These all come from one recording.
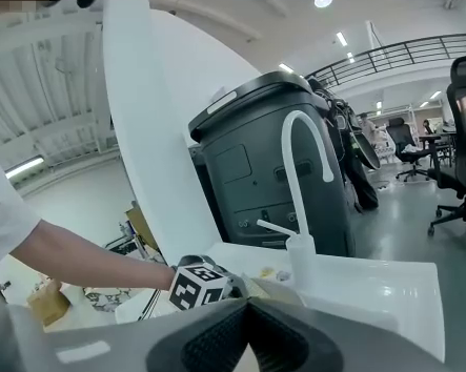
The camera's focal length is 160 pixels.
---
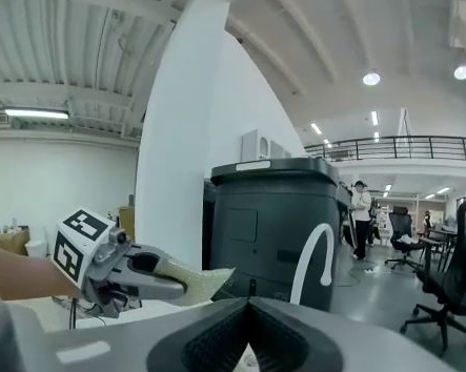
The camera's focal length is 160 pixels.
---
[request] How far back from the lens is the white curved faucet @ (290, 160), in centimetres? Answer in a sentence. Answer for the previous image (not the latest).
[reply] The depth is 24.8 centimeters.
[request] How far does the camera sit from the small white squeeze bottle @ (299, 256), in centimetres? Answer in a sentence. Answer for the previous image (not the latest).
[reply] It's roughly 26.0 centimeters from the lens.
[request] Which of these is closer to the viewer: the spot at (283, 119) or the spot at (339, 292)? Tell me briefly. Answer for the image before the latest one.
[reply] Going with the spot at (339, 292).
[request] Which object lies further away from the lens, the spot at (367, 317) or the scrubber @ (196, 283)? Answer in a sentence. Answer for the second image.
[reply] It would be the spot at (367, 317).
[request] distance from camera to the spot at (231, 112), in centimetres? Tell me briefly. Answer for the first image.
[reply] 56.3 centimeters from the camera.
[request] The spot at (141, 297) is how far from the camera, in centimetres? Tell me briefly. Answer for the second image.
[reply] Depth: 16.2 centimeters.
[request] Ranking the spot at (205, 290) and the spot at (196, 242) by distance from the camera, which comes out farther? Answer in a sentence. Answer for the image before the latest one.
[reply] The more distant is the spot at (196, 242).
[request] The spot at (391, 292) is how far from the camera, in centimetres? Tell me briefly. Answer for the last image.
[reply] Roughly 101.4 centimeters.
